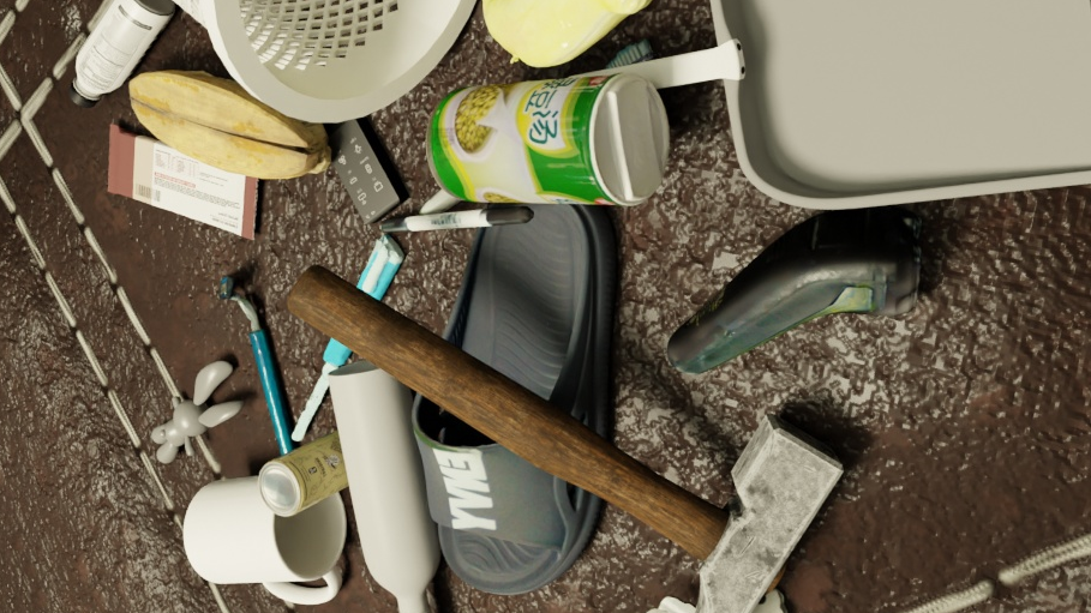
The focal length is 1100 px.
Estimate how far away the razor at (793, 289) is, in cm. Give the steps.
Edge pixels: (669, 339), (920, 264)
Actual span parallel to the image plane ≈ 13.5 cm
Span in the image = √((920 - 669)² + (339 - 264)²) = 262 px
Distance from the camera = focal length × actual span / span in the image = 1100 × 13.5 / 262 = 56.7 cm
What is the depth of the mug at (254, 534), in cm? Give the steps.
Edge pixels: (182, 538), (346, 538)
Actual span parallel to the image plane ≈ 11.8 cm
Span in the image = 346 - 182 = 164 px
Distance from the camera = focal length × actual span / span in the image = 1100 × 11.8 / 164 = 79.1 cm
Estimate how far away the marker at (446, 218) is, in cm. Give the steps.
Edge pixels: (380, 227), (532, 212)
Actual span parallel to the image plane ≈ 9.3 cm
Span in the image = √((532 - 380)² + (227 - 212)²) = 153 px
Distance from the camera = focal length × actual span / span in the image = 1100 × 9.3 / 153 = 66.9 cm
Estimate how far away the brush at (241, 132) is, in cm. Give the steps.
Edge pixels: (129, 83), (325, 169)
Actual span parallel to the image plane ≈ 14.9 cm
Span in the image = √((325 - 129)² + (169 - 83)²) = 214 px
Distance from the camera = focal length × actual span / span in the image = 1100 × 14.9 / 214 = 76.6 cm
